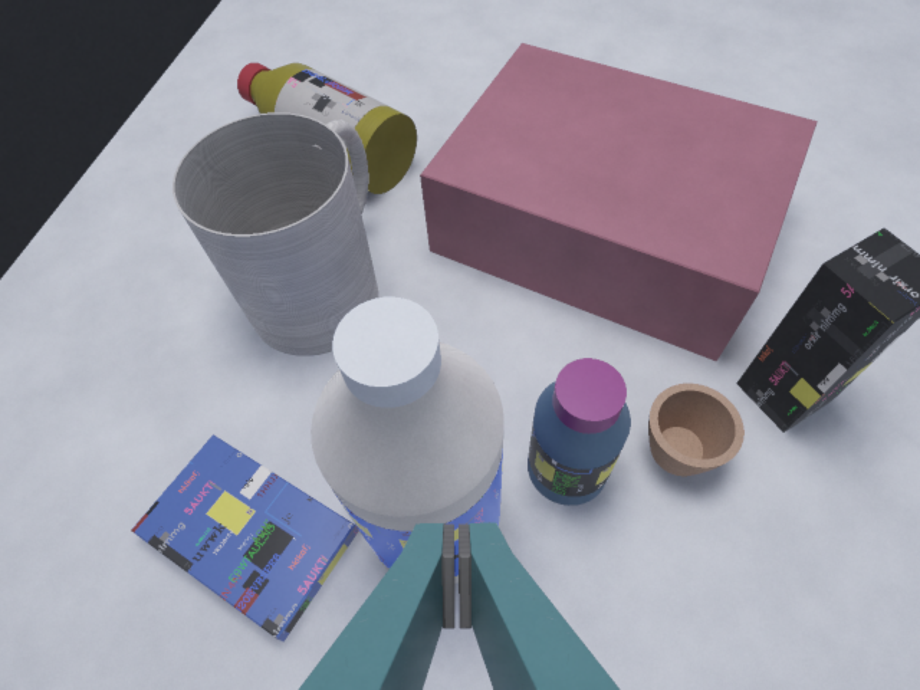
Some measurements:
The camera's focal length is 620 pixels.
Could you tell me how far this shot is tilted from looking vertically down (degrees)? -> 32
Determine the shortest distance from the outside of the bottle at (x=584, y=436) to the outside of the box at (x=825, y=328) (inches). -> 3.6
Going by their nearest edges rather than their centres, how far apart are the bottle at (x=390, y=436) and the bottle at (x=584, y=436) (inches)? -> 0.8
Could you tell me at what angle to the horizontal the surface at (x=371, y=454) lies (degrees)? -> 59
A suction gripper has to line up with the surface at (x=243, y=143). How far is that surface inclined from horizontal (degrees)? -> 90
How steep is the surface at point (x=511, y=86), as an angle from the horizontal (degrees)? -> 0
